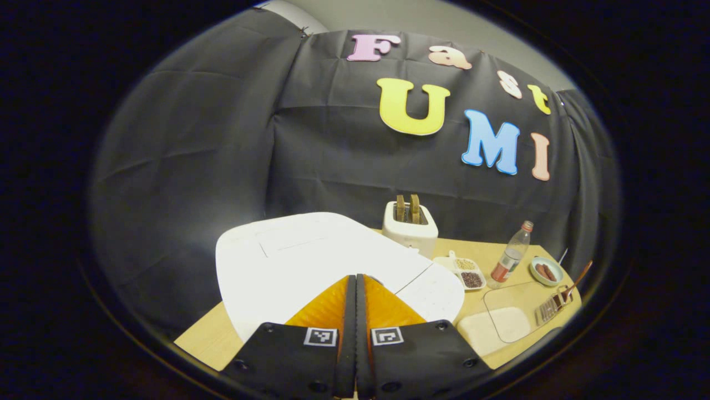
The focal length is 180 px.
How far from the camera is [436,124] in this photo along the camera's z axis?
653 millimetres

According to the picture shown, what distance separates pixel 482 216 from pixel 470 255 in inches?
10.28

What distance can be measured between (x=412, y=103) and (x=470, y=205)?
592 mm

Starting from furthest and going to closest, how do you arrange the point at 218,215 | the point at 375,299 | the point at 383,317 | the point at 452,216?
the point at 452,216 > the point at 218,215 > the point at 375,299 > the point at 383,317

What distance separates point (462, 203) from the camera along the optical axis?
70.6cm

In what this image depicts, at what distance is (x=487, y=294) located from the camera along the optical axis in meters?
0.323

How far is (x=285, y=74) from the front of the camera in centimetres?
71.5

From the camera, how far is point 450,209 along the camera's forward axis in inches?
28.56

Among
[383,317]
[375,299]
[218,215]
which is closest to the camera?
[383,317]

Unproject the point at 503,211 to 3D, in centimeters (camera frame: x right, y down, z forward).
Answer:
(74.1, 5.5, 65.4)

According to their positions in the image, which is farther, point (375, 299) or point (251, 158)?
point (251, 158)

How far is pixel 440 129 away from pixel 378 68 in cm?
47.4

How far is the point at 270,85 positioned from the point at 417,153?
0.854 m

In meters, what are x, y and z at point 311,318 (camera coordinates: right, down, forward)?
(-0.026, 0.078, 0.080)

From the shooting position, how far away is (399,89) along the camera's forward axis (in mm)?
644

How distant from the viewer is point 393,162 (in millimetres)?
730

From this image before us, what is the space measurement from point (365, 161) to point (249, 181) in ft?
1.874

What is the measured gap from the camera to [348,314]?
8.6cm

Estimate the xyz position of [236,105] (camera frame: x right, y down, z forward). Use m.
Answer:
(-0.529, -0.484, 0.542)

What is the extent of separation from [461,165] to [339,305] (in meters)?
0.794

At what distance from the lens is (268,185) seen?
854 mm

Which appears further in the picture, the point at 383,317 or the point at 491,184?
the point at 491,184

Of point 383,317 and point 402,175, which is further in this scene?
point 402,175
